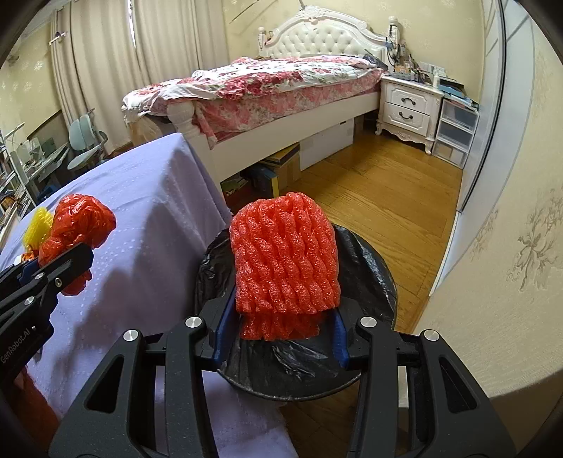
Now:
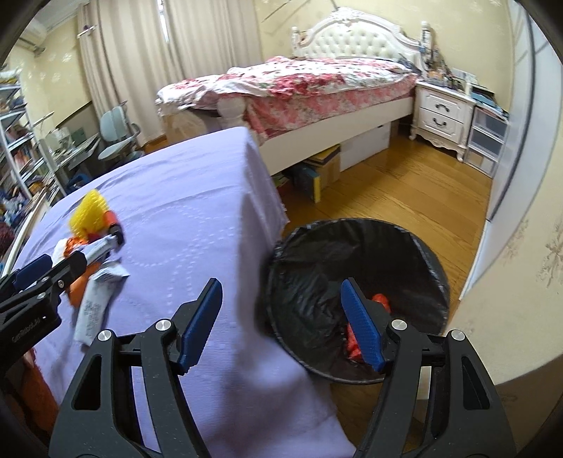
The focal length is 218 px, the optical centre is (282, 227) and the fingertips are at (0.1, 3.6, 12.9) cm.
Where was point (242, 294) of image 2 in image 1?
[144, 308]
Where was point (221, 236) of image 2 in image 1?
[123, 249]
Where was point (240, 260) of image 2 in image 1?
[137, 272]
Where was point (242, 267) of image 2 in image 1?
[145, 278]
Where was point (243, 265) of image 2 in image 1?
[146, 277]
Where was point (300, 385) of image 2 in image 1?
[219, 399]
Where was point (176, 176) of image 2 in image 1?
[110, 188]
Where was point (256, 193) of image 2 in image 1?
[181, 201]
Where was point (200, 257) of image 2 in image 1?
[105, 269]
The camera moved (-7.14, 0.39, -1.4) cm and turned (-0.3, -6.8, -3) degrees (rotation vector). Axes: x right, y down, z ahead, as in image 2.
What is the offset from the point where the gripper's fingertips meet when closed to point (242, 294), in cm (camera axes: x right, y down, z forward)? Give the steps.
Match in image 1: (144, 308)
Lens distortion: too large to triangulate
Estimated depth ~ 15.7 cm
Right of the camera ~ -3.0 cm
Down from the camera ~ 5.0 cm
Offset = (right, down, depth) - fingertips = (-3.0, 5.0, 15.7) - (0.1, 3.6, 12.9) = (-3.1, 1.4, 2.8) cm
Between the fingers? no
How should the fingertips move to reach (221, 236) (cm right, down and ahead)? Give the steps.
Match in image 1: (123, 249)
Lens distortion: too large to triangulate
Estimated depth ~ 19.2 cm
Right of the camera ~ -5.6 cm
Down from the camera ~ 0.8 cm
Offset = (right, down, depth) - fingertips = (-5.6, 0.8, 19.2) - (0.1, 3.6, 12.9) = (-5.7, -2.8, 6.3) cm
Between the fingers? no
